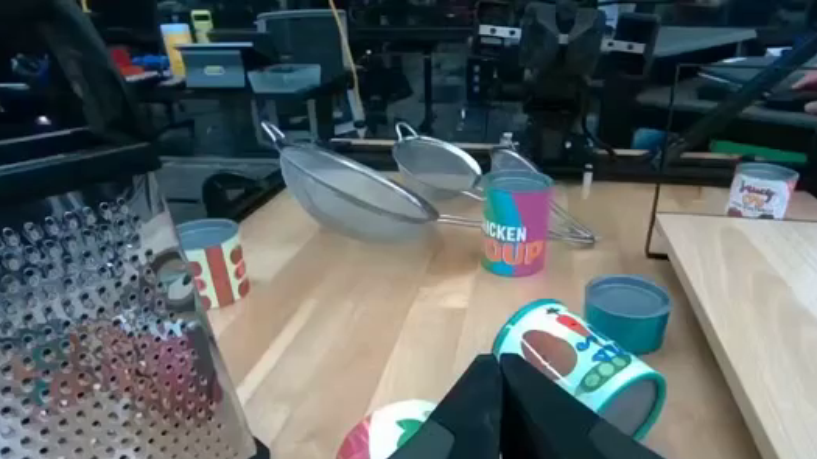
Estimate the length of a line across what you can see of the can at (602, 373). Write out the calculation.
Physical size ~ 9.9 cm
Opposite edges: (510, 319), (660, 407)
Size in pixels = sqrt((660 - 510)**2 + (407 - 319)**2) = 174 px
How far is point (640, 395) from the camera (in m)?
0.28
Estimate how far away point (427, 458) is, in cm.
6.2
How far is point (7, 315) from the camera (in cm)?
17.2
